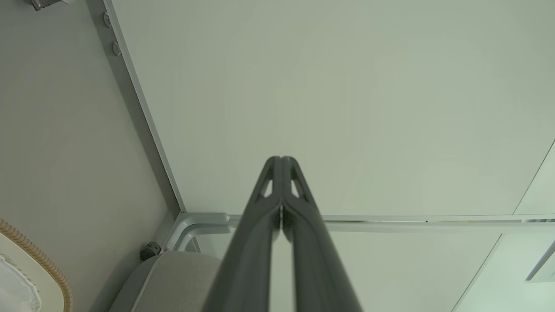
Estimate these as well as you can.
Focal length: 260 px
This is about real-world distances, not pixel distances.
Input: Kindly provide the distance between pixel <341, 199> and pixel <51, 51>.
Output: about 89.6 centimeters
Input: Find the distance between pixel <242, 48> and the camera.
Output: about 67.9 centimeters
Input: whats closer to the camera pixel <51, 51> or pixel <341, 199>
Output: pixel <51, 51>
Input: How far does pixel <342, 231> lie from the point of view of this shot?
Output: about 93.6 centimeters
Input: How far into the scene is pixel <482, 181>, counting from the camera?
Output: about 79.9 centimeters
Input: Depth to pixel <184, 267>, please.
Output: about 72.1 centimeters
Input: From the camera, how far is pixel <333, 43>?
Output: about 64.9 centimeters
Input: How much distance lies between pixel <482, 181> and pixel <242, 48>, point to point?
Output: about 83.7 centimeters
